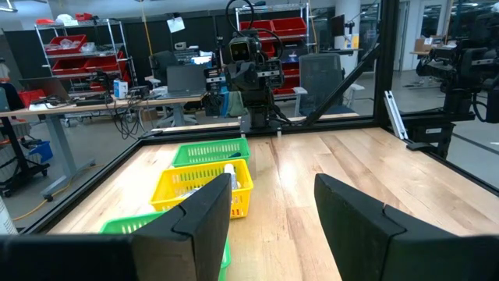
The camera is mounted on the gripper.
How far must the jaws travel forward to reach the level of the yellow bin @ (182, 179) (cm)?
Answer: Estimated 31.4 centimeters.
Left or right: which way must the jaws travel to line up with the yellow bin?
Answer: Looks like left.
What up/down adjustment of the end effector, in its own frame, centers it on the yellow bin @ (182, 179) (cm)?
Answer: Go 16.5 centimeters down.
